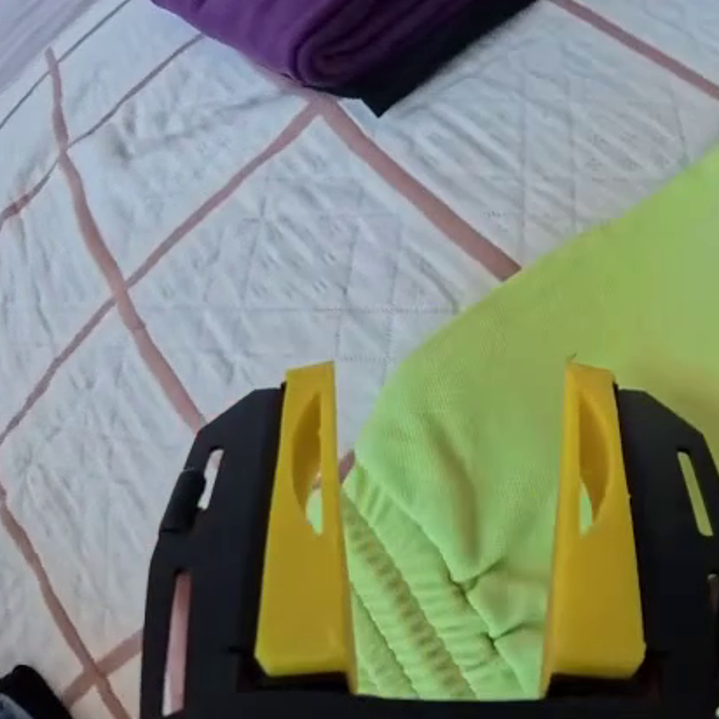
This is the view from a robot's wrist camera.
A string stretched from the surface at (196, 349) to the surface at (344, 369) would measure 107 mm.
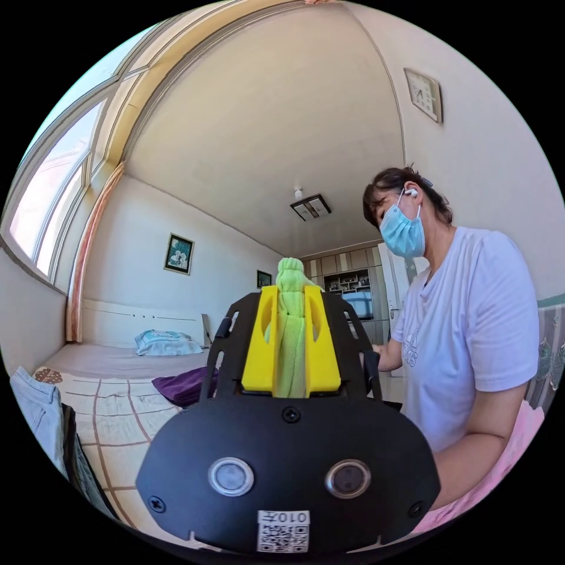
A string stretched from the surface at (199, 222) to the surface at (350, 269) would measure 4131 mm.
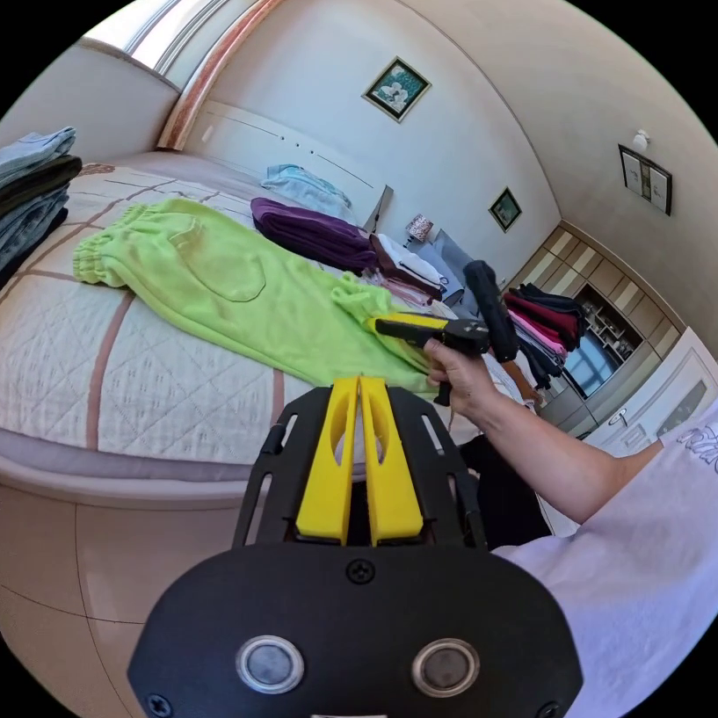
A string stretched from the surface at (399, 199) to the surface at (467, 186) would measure 1000 mm.
